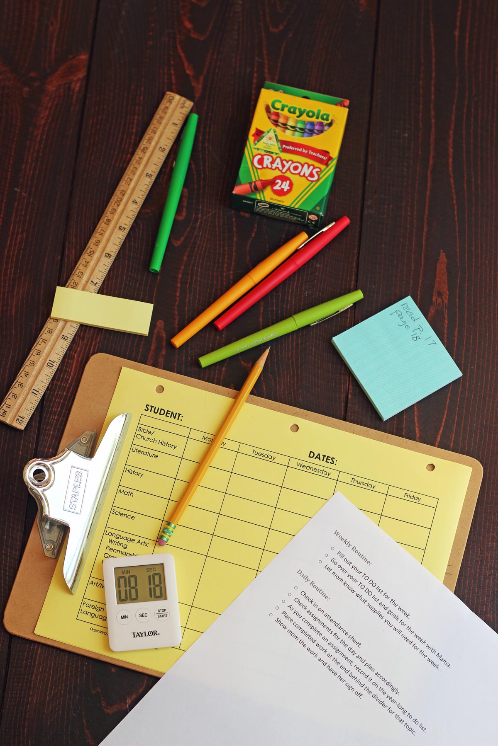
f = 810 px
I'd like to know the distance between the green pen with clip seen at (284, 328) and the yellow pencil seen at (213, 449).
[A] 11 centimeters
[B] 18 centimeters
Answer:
[A]
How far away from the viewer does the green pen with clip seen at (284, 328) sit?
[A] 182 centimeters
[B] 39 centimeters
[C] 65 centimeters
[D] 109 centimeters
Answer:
[C]
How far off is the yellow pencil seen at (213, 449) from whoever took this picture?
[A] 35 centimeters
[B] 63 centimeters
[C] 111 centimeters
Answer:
[B]
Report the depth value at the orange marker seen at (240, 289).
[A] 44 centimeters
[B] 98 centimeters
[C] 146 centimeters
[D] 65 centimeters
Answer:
[D]
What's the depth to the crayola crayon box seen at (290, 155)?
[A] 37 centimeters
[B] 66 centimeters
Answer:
[B]
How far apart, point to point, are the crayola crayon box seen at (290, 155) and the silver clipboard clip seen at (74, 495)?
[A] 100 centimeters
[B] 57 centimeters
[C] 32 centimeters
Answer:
[C]
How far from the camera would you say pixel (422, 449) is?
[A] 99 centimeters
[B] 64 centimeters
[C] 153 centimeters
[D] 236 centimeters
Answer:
[B]
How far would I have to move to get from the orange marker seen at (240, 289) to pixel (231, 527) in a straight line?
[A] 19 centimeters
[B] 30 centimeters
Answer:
[A]
